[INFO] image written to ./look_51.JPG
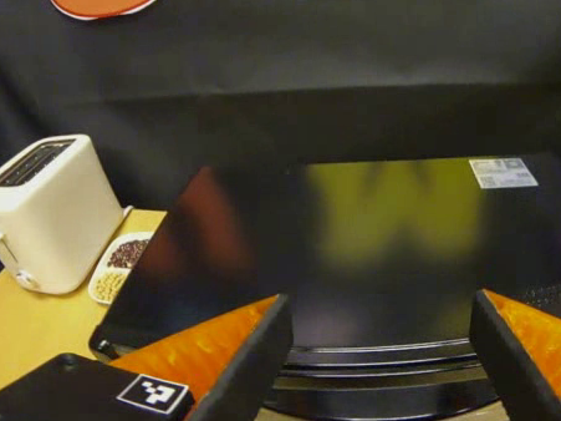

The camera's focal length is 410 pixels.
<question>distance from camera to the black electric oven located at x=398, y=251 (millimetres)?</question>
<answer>196 millimeters.</answer>
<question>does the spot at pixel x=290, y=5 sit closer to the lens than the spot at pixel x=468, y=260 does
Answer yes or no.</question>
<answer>No.</answer>
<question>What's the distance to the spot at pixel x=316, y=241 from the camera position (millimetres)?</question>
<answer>213 millimeters.</answer>
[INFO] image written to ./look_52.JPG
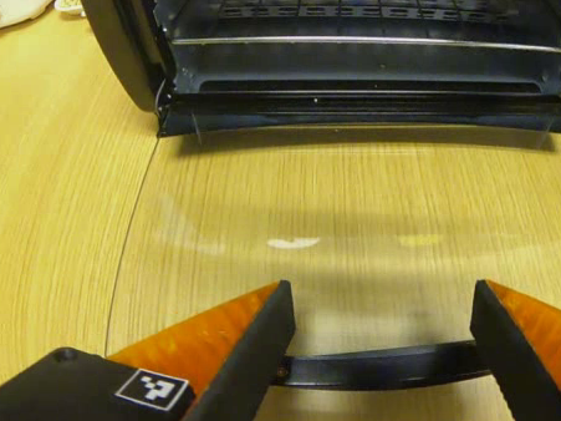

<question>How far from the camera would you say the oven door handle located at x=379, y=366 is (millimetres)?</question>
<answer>141 millimeters.</answer>
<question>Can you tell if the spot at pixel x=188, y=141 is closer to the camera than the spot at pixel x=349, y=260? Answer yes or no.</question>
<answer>No.</answer>
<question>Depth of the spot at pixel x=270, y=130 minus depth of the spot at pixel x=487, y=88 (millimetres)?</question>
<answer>46 millimeters.</answer>
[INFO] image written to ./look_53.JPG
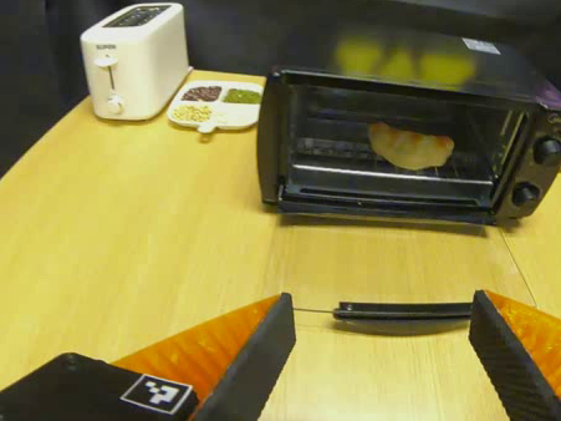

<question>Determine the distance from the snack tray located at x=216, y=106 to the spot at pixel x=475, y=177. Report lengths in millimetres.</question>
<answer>401 millimeters.</answer>
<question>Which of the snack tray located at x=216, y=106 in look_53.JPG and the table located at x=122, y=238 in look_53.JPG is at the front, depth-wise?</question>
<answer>The table.</answer>
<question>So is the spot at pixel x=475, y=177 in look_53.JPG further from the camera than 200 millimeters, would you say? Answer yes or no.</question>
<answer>Yes.</answer>
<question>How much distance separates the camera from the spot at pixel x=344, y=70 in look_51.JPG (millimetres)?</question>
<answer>517 millimeters.</answer>
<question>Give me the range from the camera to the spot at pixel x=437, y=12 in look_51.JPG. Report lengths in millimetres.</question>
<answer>451 millimeters.</answer>
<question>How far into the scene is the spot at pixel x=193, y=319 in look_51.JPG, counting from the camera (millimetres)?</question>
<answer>180 millimeters.</answer>
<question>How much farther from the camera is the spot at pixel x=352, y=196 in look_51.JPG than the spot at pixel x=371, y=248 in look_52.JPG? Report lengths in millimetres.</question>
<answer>56 millimeters.</answer>
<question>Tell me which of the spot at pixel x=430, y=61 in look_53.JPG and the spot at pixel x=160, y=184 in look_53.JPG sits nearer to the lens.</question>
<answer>The spot at pixel x=430, y=61 in look_53.JPG.</answer>
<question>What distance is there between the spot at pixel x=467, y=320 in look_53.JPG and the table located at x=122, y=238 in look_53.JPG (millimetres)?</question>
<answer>354 millimeters.</answer>
